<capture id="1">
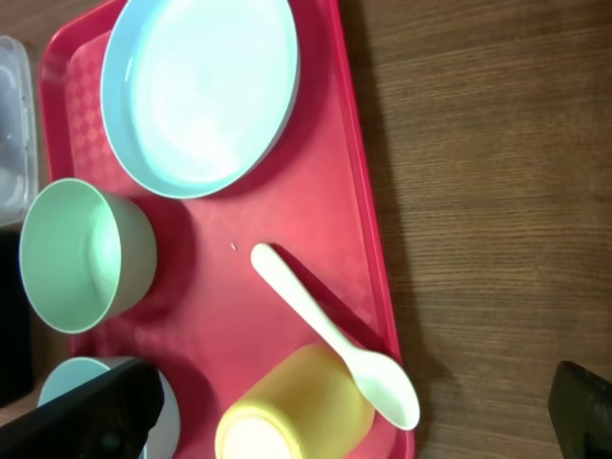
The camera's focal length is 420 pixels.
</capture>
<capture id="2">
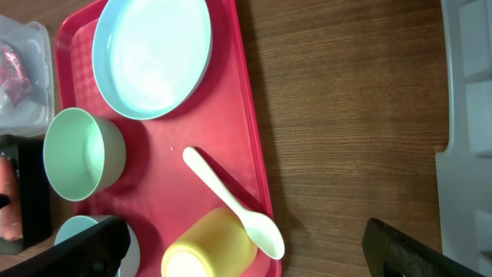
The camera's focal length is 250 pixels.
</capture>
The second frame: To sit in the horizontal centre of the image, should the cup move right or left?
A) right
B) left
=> A)
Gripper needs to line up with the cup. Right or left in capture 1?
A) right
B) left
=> B)
